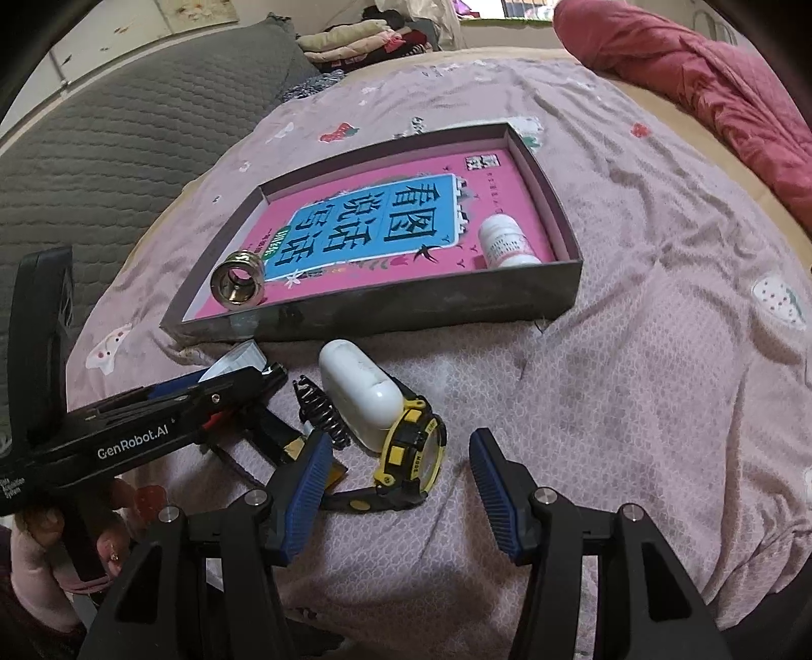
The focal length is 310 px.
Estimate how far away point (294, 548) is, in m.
0.067
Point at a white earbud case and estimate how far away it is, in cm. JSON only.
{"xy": [357, 393], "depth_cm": 13.7}
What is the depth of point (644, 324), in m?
0.130
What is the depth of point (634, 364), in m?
0.122
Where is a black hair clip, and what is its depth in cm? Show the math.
Position in the image: (319, 411)
Edge pixels: (294, 380), (341, 449)
Apparent size = sqrt((341 - 294)^2 + (449 - 380)^2) = 83 px
Actual size ≈ 4.3 cm
Depth = focal length * actual size / apparent size = 310 * 4.3 / 83 = 16.1 cm
